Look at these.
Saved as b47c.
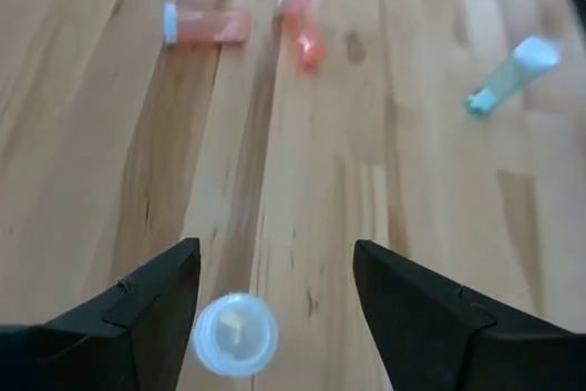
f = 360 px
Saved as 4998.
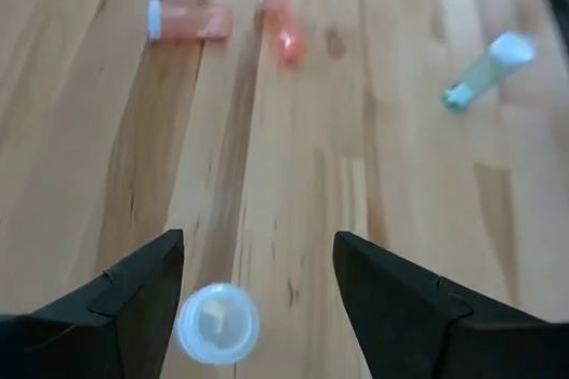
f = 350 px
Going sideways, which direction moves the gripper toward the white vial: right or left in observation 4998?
Right.
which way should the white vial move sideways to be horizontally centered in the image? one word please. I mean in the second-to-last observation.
Left.
